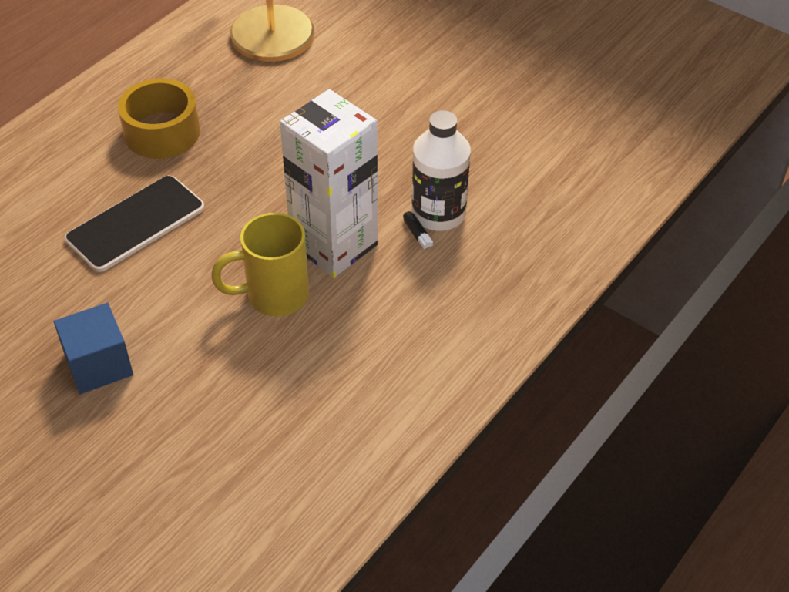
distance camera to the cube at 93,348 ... 1.21 m
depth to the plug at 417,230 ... 1.37 m
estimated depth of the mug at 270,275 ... 1.26 m
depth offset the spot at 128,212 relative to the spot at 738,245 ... 0.28 m
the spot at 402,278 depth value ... 1.35 m
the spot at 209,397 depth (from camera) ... 1.24 m
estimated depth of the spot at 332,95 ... 1.26 m
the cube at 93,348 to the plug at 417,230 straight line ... 0.39 m
